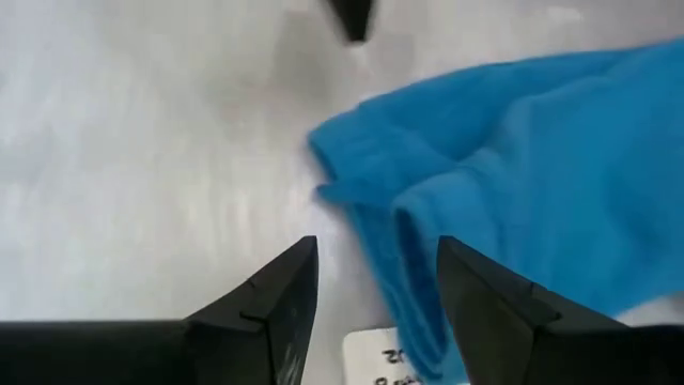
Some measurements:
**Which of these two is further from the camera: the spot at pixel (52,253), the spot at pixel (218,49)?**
spot at pixel (218,49)

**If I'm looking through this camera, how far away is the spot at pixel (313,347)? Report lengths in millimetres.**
162

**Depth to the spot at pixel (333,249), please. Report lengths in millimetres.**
175

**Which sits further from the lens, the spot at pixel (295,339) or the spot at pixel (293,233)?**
spot at pixel (293,233)

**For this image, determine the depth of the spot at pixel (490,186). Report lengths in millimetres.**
169

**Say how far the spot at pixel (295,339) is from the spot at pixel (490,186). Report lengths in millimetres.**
129

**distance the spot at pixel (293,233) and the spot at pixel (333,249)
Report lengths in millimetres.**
22

